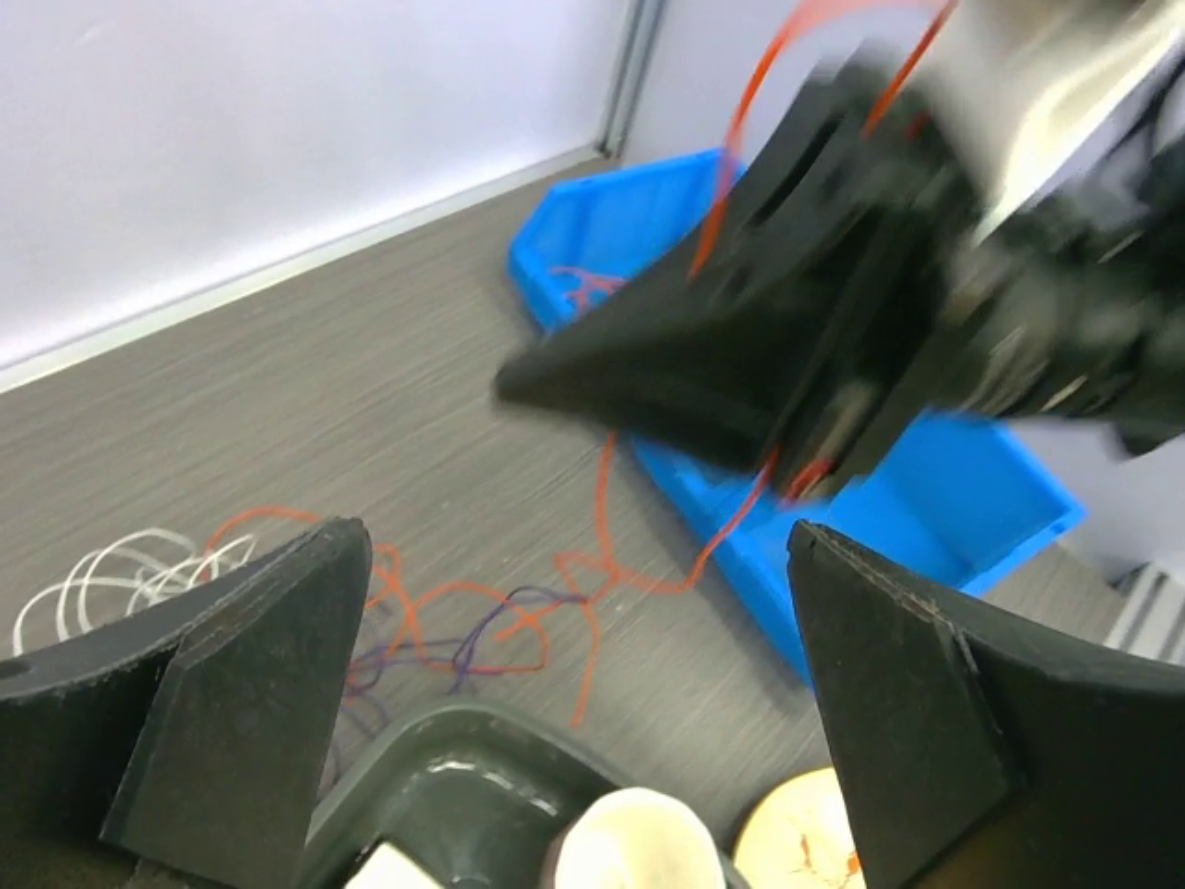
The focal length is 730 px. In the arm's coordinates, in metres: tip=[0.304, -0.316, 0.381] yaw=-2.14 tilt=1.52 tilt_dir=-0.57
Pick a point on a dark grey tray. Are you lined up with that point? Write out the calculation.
Dark grey tray: pixel (467, 782)
Spot straight below the gripper: (467, 833)
Gap right in the picture ≈ -0.003 m
Gap up in the picture ≈ 0.029 m
Picture right, in the arm's axes = (cos(yaw), sin(yaw)) = (cos(-2.14), sin(-2.14)) = (-0.539, -0.842)
Picture up, in the arm's axes = (-sin(yaw), cos(yaw)) = (0.842, -0.539)
Move = gap right × picture right + gap up × picture up = -0.003 × (-0.539, -0.842) + 0.029 × (0.842, -0.539) = (0.026, -0.013) m
Target = tip + move = (0.304, -0.316) + (0.026, -0.013) = (0.330, -0.329) m
Length of the move = √(0.026² + (-0.013)²) = 0.029 m
Lined up (within 0.02 m)? 0.029 ≥ 0.02, so no
